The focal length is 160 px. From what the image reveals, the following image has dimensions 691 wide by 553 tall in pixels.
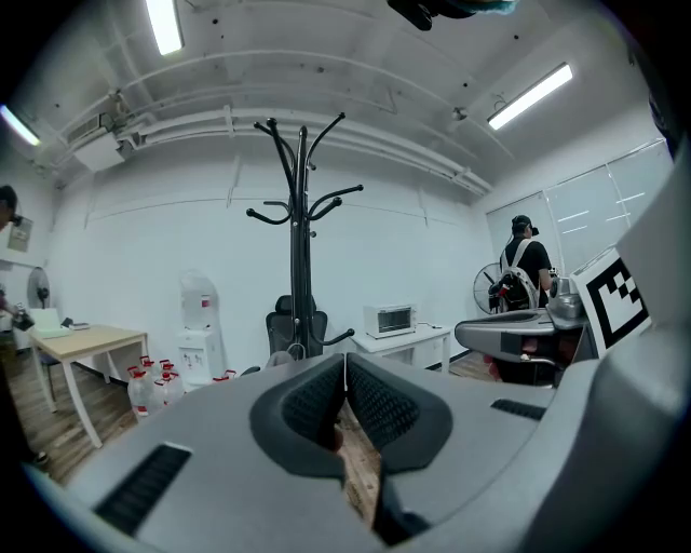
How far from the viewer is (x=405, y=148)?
5.502 ft

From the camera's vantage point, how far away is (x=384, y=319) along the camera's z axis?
132.5 cm

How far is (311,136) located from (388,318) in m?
2.00

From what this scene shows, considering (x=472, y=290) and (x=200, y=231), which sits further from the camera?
(x=472, y=290)

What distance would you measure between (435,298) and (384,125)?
2.63m

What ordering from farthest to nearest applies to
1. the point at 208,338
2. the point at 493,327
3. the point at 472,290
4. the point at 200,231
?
1. the point at 472,290
2. the point at 200,231
3. the point at 208,338
4. the point at 493,327

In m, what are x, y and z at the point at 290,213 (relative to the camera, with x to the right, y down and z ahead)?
(-0.148, -0.166, 0.422)

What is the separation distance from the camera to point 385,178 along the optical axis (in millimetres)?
2162

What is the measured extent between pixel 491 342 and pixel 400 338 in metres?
1.31

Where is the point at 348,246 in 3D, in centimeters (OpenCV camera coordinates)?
(3.4, -30.5, 182.6)

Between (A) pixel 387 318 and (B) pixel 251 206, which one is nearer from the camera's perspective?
(A) pixel 387 318

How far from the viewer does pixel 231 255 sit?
1.45m

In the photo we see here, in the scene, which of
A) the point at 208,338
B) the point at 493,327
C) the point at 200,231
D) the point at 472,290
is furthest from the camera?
the point at 472,290

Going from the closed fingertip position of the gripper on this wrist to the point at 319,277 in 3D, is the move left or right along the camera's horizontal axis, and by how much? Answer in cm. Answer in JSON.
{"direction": "left", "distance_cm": 28.0}

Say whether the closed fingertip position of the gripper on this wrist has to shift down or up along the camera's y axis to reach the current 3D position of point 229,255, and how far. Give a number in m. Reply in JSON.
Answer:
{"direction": "up", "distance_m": 0.238}

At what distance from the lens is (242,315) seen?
4.637 ft

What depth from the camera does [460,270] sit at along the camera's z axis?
2383mm

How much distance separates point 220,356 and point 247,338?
329 mm

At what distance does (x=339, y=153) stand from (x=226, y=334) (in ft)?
8.53

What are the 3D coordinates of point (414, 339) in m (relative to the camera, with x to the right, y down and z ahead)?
(0.567, 0.543, 1.240)

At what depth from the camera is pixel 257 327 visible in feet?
4.73

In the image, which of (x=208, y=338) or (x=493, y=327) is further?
(x=208, y=338)

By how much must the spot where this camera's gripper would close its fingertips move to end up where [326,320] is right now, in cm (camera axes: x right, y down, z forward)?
(-17.4, 36.3, 132.0)

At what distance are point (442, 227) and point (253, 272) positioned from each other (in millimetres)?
2715

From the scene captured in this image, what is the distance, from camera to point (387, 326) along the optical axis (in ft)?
4.35

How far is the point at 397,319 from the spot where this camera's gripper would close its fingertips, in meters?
1.38

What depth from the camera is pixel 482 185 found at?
7.082 ft
